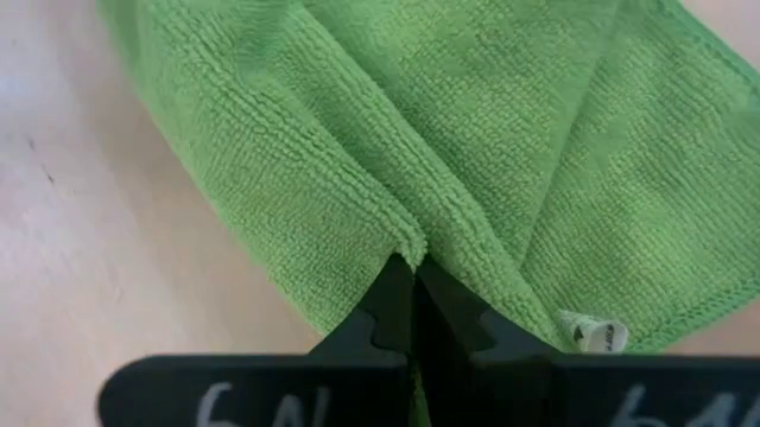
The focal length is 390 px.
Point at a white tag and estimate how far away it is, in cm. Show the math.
Position in the image: (597, 333)
Opposite edges: (566, 329), (625, 340)
Size in pixels = sqrt((625 - 566)**2 + (340 - 329)**2) = 60 px
True size ~ 1.7 cm
Depth = focal length * true size / size in pixels = 390 * 1.7 / 60 = 11.1 cm
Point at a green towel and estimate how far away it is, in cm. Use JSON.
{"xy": [515, 136], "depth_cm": 11.2}
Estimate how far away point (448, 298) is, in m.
0.078
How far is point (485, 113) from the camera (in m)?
0.112
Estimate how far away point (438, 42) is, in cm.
11.3
